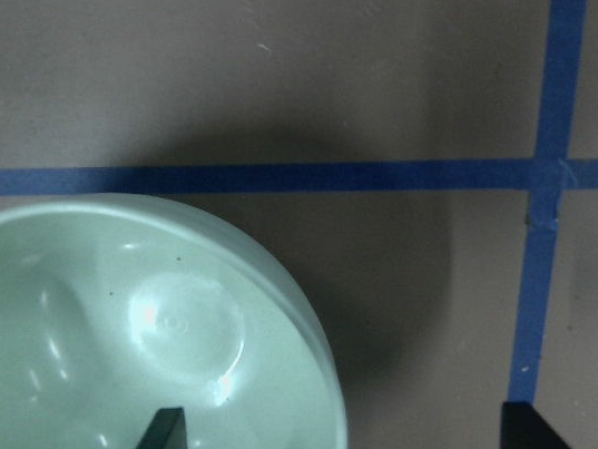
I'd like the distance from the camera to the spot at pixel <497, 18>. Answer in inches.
I'd estimate 5.9 inches.
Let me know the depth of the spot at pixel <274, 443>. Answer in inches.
7.1 inches.
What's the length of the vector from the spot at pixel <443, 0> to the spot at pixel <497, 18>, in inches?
About 0.6 inches, straight-line.
